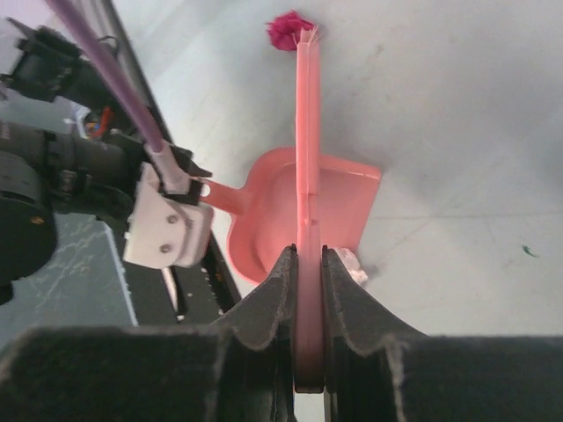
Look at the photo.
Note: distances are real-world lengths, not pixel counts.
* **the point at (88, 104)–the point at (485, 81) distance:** 53.7 cm.
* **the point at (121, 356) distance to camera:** 3.3 cm.
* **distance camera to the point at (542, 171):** 27.9 cm.
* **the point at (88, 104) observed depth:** 58.5 cm.
